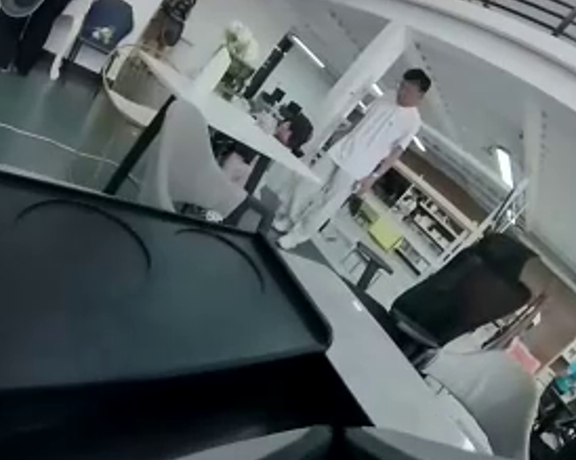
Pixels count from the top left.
Question: Distance of the surface at (478,99) from the lens? Measure in meters. Tell me briefly.
Answer: 3.70 meters from the camera.

Question: Give me the depth of the surface at (381,166). Measure in meters. Answer in a sentence.
Answer: It's roughly 2.37 meters from the lens.

Question: i need the depth for the surface at (457,43)
Measure in meters. Tell me briefly.
Answer: 2.54 meters or so.

Question: The surface at (511,398): less than 2 meters from camera? Reply YES or NO.
Answer: YES

